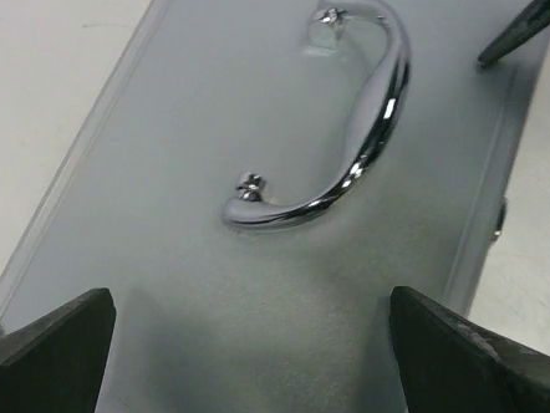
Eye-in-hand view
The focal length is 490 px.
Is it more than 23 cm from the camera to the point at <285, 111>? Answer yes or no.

No.

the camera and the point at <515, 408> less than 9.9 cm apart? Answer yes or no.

Yes.

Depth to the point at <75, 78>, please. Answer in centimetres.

39.7 cm from the camera.

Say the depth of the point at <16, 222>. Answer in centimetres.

The camera is 35.7 cm from the point at <16, 222>.

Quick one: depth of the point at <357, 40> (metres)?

I'd say 0.182 m.

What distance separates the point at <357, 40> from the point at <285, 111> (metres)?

approx 0.038 m

